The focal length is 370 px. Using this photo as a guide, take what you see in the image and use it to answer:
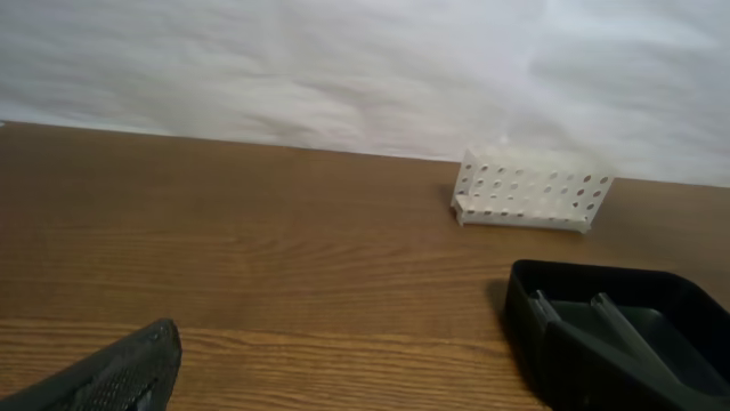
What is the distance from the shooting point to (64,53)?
0.540 meters

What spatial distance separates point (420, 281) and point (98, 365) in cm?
32.7

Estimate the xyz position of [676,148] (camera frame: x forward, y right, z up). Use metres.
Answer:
(0.650, 0.566, 0.103)

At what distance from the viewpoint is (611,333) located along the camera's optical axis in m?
0.337

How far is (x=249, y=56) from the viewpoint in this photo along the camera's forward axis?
1.805 ft

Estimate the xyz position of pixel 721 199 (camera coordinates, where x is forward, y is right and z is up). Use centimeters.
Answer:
(64.3, 63.7, 1.3)

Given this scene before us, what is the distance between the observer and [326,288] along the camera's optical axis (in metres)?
0.351

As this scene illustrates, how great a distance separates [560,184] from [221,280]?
40.6 cm

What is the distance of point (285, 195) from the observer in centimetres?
48.6

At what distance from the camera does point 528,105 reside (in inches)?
23.62

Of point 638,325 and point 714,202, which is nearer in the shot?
point 638,325

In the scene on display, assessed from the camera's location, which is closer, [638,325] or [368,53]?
[638,325]

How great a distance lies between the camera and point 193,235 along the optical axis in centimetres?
39.4

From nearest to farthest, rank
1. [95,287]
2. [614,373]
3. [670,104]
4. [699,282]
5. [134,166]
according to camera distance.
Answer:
[614,373] < [95,287] < [699,282] < [134,166] < [670,104]

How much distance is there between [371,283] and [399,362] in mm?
89

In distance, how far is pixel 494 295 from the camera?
368 mm

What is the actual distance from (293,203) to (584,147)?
0.517m

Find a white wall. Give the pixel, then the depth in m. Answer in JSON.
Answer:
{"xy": [285, 57], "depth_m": 0.553}
